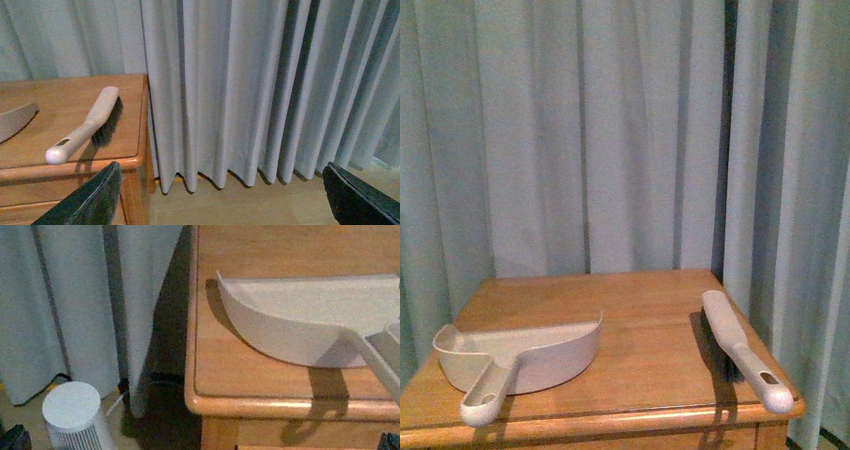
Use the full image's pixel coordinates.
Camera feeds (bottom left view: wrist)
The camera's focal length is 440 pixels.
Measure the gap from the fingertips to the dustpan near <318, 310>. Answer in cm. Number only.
42

